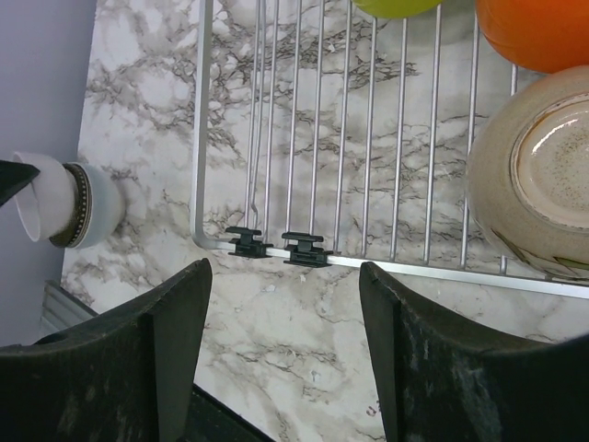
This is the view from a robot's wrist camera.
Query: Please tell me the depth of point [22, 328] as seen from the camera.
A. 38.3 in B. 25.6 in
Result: B
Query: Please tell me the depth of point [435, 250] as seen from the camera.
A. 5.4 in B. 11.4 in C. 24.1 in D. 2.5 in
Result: B
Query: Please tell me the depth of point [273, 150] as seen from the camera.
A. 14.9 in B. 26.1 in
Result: A
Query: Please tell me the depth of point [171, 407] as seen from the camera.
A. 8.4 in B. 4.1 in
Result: B
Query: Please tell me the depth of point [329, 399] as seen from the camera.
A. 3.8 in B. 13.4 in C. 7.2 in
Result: B
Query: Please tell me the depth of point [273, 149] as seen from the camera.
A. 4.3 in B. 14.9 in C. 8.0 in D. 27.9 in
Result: B
